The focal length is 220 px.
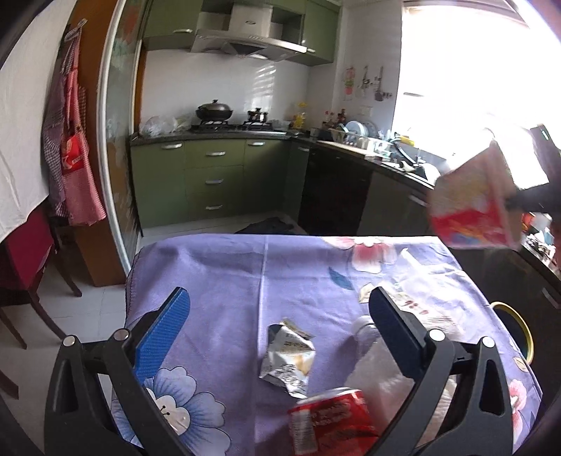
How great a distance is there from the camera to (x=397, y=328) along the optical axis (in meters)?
0.075

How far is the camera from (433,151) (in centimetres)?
117.9

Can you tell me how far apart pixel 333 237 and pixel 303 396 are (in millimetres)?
289

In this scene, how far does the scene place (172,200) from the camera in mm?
1514

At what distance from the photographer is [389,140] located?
4.476ft

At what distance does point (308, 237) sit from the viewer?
39.3 centimetres

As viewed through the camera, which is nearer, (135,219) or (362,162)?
(362,162)

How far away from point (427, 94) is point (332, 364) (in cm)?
177.3

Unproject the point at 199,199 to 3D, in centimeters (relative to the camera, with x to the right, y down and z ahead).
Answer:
(-62.3, -23.5, 160.8)

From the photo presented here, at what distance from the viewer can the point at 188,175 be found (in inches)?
58.07

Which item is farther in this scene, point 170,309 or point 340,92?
point 340,92

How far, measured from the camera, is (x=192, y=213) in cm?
164.0

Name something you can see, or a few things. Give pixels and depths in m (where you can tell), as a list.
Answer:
- red can [329, 421]
- crumpled foil wrapper [287, 357]: 0.182 m

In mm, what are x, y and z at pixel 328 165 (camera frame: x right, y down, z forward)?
(323, -423, 1345)

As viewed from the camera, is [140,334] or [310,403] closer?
[140,334]

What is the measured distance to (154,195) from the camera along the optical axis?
4.678 feet

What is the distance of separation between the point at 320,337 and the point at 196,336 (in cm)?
14.8

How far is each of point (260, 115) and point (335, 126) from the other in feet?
2.163
